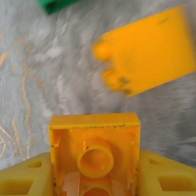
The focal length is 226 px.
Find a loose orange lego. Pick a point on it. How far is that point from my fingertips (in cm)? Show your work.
Where the fingertips would meet: pixel (94, 163), depth ≈ 9.3 cm
Loose orange lego: pixel (150, 58), depth ≈ 10.3 cm
Ahead = object depth - fingertip depth = 10.3 - 9.3 = 1.0 cm
Right of the fingertips ≈ 2.5 cm
Down from the fingertips ≈ -4.5 cm
Straight-line distance = sqrt(ahead^2 + right^2 + down^2) = sqrt(1.0^2 + 2.5^2 + (-4.5)^2) = 5.2 cm
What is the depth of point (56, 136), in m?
0.078
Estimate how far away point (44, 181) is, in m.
0.067
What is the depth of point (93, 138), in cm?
8.0
